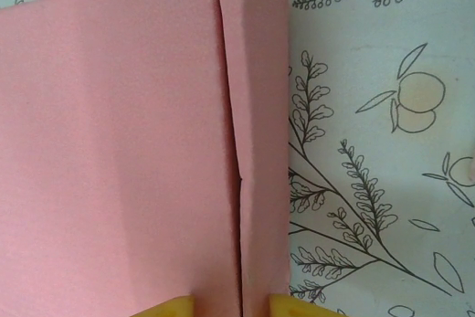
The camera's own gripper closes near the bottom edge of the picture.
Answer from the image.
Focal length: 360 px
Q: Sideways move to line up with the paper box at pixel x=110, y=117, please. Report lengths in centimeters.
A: Left: 3.0 cm.
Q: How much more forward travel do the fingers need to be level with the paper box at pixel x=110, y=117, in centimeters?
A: 1.6 cm.
